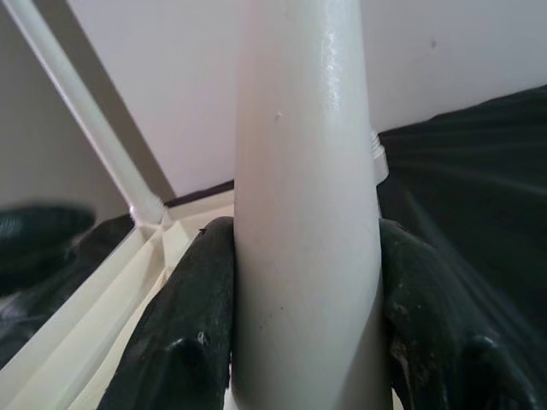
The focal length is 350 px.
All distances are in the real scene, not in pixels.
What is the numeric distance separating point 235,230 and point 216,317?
0.021 m

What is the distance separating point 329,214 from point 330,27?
0.040 m

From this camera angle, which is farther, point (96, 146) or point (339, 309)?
point (96, 146)

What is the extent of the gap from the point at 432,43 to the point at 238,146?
1.527 feet

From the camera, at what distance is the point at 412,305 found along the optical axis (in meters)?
0.061

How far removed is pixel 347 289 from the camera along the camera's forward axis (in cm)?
6.6

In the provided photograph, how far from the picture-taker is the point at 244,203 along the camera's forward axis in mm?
74

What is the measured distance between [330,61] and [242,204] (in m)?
0.035

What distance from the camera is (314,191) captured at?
0.223ft

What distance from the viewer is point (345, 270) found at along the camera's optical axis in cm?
6.6

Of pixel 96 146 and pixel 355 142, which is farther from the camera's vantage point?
pixel 96 146

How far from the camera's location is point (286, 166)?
70 mm

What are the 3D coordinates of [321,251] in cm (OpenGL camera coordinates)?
(0.9, -1.0, -6.6)

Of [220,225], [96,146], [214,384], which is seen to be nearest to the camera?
[214,384]

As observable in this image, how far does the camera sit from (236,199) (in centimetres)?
7.9

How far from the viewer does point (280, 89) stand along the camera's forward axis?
0.236 feet

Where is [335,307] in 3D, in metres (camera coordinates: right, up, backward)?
(0.011, -0.020, -0.065)

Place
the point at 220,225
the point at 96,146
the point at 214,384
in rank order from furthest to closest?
the point at 96,146, the point at 220,225, the point at 214,384

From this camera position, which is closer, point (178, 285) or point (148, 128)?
point (178, 285)

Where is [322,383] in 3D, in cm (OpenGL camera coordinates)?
(0.9, -3.4, -6.3)

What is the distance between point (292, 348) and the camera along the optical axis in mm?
65

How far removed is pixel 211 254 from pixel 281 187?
2.1 cm
